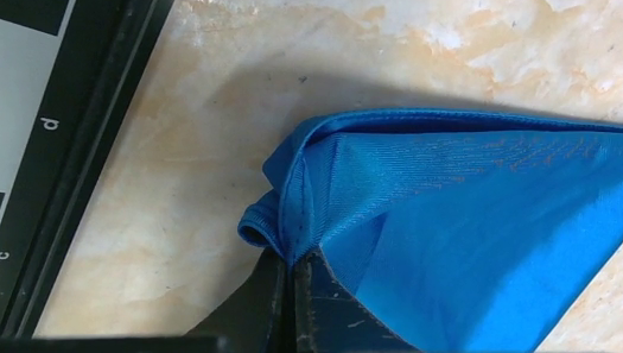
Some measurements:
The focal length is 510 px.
1. Which is at less depth: the spot at pixel (161, 55) or the spot at pixel (496, 113)?
spot at pixel (161, 55)
2. When you look at this photo, can you tell me which of the two, the spot at pixel (487, 139) or the spot at pixel (313, 54), is positioned farther away from the camera that took it?
spot at pixel (487, 139)
3. Distance of the spot at pixel (183, 317) from the lens (millimetres)? Just the number.
185
4. is the spot at pixel (367, 43) nearer to camera compared to the spot at pixel (529, 272)
yes
